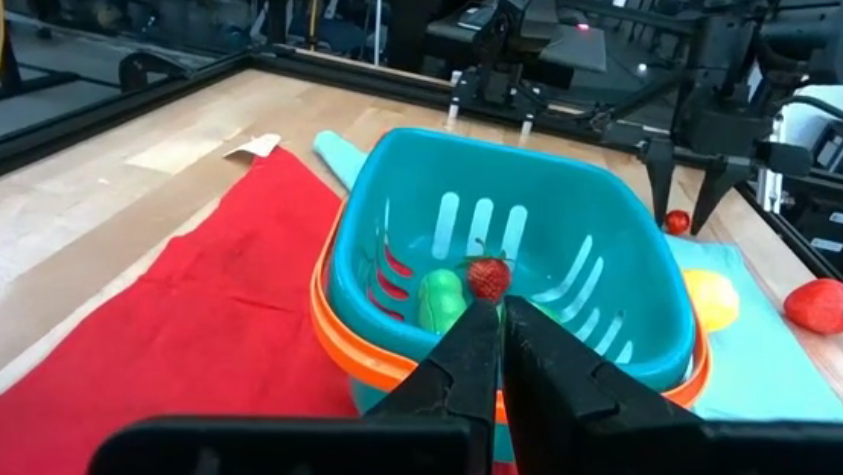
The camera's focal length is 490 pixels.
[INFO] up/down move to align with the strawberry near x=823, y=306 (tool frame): 12.6 cm down
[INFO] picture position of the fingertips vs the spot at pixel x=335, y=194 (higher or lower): lower
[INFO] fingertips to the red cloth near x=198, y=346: 14.1 cm left; 8.7 cm down; 12.7 cm forward
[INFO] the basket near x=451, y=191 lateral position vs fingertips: 0.6 cm left
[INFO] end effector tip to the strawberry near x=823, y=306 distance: 39.6 cm
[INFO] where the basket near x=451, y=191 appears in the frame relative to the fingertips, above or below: above
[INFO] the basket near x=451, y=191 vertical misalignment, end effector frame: 3.9 cm down
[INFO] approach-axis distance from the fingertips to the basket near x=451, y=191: 26.3 cm
